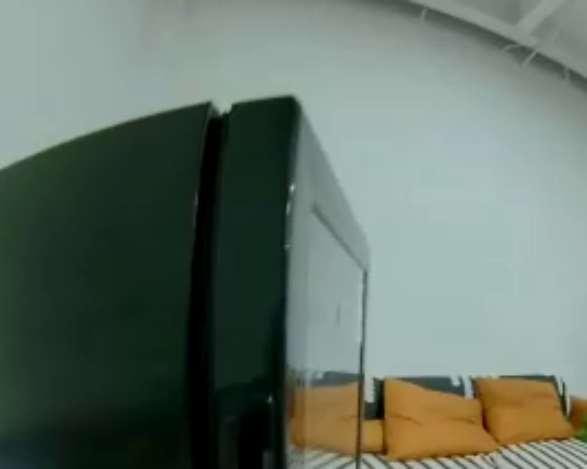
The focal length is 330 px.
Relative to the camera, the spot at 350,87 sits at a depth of 171.1 cm.
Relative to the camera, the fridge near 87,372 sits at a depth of 17.8 cm.
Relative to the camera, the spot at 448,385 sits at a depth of 134.5 cm.
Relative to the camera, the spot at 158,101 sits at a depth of 163.9 cm.
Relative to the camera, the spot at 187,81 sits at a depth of 167.2 cm.
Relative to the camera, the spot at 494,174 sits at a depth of 166.1 cm.
